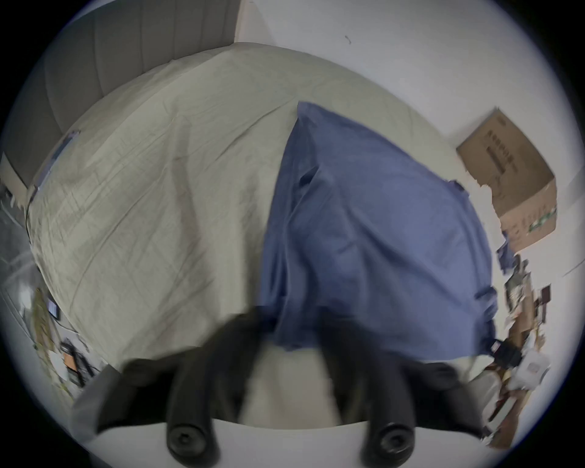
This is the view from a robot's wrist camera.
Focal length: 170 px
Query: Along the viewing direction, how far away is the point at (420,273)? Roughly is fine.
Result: Roughly 0.17 m
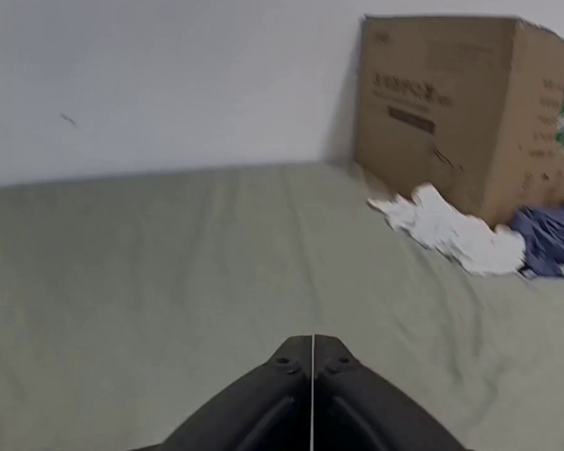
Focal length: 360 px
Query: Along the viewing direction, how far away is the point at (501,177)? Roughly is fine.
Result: Roughly 0.68 m
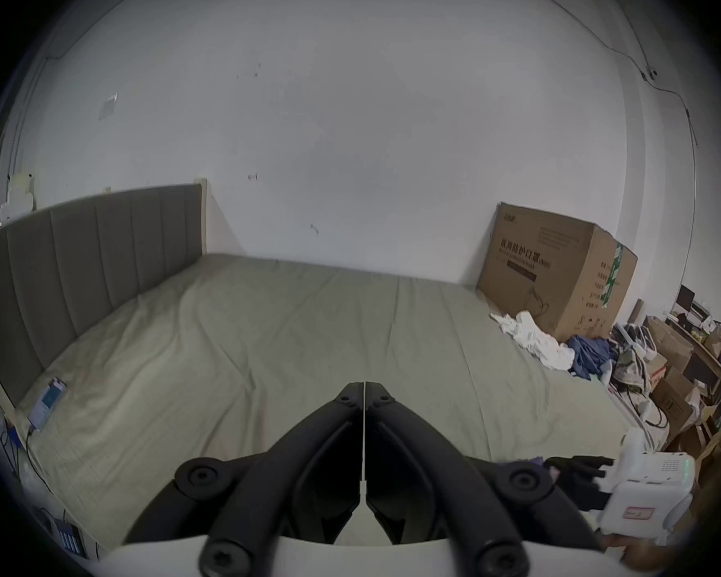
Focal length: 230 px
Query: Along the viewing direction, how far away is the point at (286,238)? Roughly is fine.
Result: Roughly 1.08 m
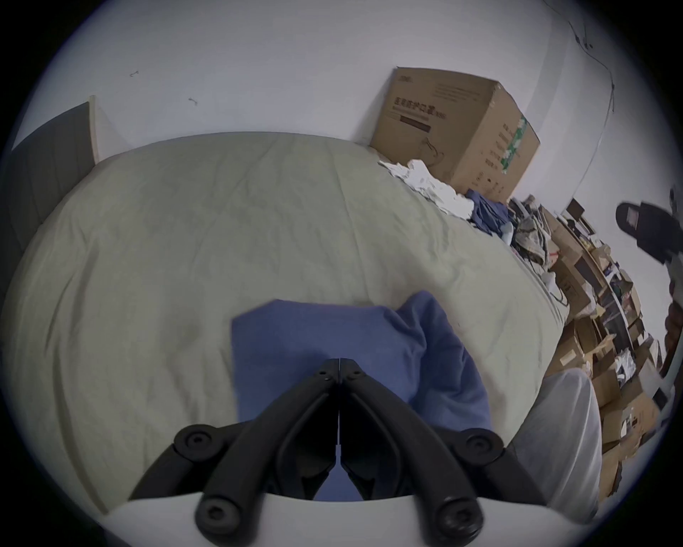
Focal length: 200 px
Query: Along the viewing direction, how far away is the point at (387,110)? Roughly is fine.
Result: Roughly 0.80 m
